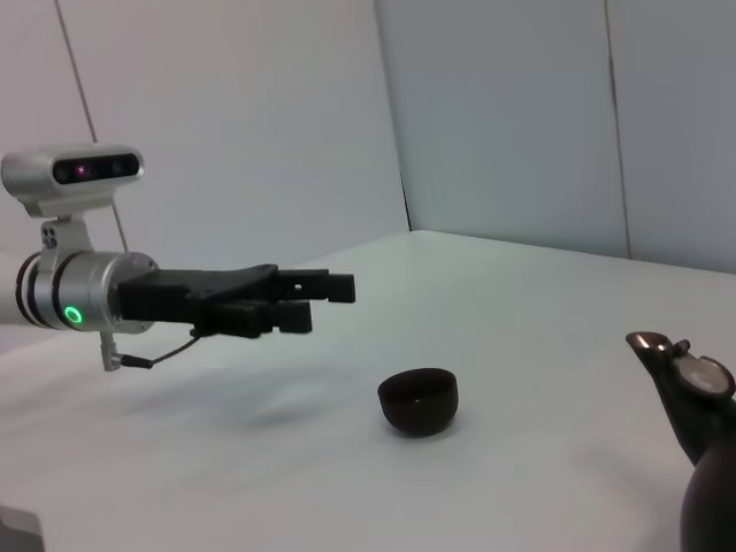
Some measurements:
- Determine the distance from the spot at pixel (x=531, y=79) to the spot at pixel (x=400, y=75). (Unit: cm) Leave out the unit.
= 23.5
- Depth comparison between the spot at pixel (x=400, y=75) and the spot at pixel (x=158, y=466): which is farther?
= spot at pixel (x=400, y=75)
- Could you estimate how far the spot at pixel (x=495, y=405) is from the camera in cm? Leave out the unit.
= 46.0
